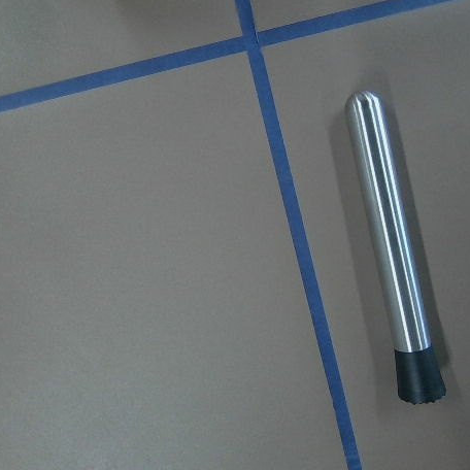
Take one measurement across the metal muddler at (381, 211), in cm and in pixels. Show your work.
Actual span ≈ 20.8 cm
Opposite edges: (355, 93), (424, 402)
Span in the image = √((424 - 355)² + (402 - 93)²) = 317 px
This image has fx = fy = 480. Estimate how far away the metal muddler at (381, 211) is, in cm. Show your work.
Distance = focal length · actual span / span in the image = 480 · 20.8 / 317 = 31.5 cm
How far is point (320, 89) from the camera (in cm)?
32.1
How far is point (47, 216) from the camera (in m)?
0.326
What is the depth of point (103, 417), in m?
0.341
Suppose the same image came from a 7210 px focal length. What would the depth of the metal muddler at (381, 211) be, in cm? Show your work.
Distance = focal length · actual span / span in the image = 7210 · 20.8 / 317 = 473.1 cm
